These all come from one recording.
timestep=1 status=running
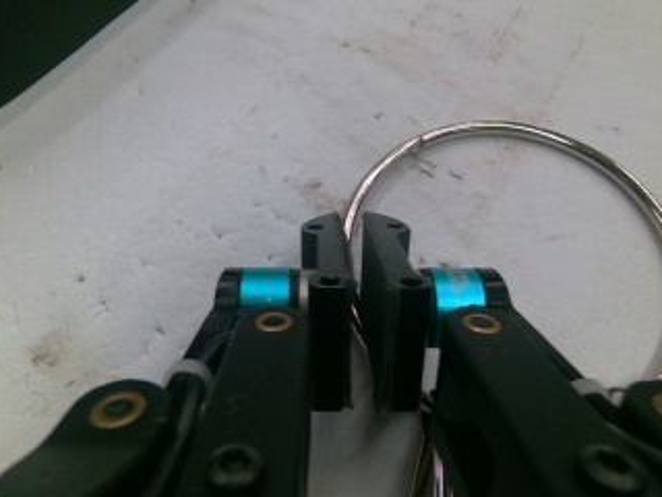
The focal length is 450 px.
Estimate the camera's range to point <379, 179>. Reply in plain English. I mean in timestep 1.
The estimated depth of point <379, 179> from the camera is 5.0 inches.
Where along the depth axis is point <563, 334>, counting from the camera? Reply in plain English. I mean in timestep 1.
Along the camera's viewing axis, point <563, 334> is 4.3 inches out.
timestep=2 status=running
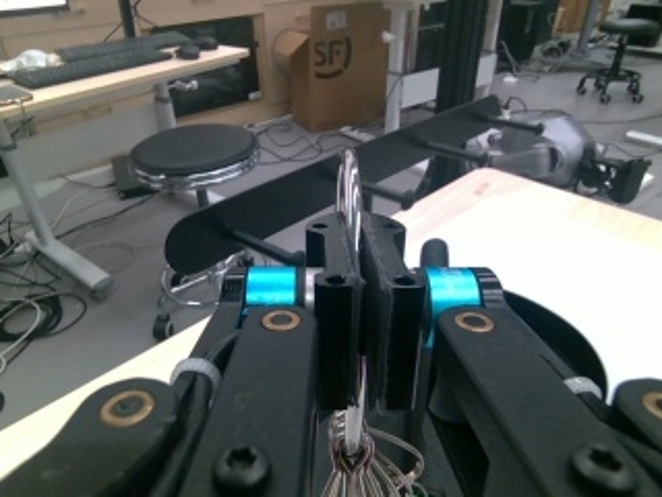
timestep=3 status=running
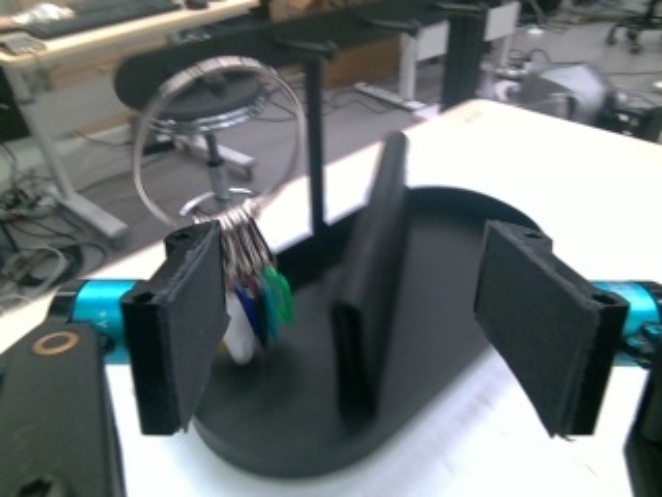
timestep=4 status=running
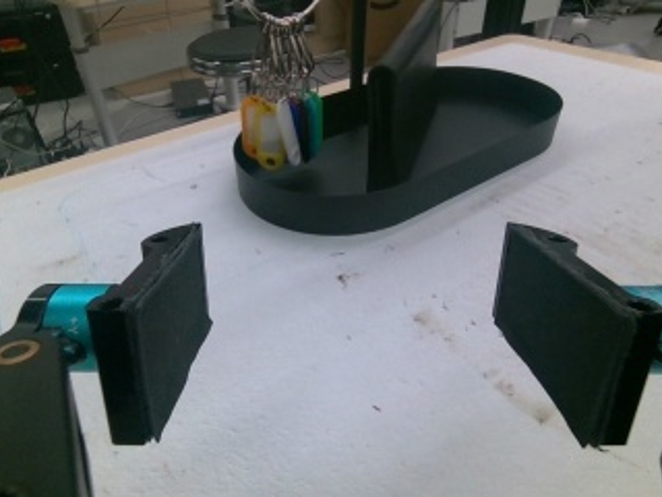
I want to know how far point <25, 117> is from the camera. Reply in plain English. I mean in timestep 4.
Point <25, 117> has a depth from the camera of 53.4 inches.
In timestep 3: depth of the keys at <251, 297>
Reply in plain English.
Relative to the camera, the keys at <251, 297> sits at a depth of 10.1 inches.
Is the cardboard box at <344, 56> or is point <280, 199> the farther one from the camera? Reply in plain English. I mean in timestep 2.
In terms of distance to the camera, between the cardboard box at <344, 56> and point <280, 199> the larger belongs to the cardboard box at <344, 56>.
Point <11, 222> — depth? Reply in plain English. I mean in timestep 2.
The estimated depth of point <11, 222> from the camera is 68.4 inches.
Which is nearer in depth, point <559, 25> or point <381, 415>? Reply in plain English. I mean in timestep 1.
For point <559, 25> versus point <381, 415>, closer to the camera is point <381, 415>.
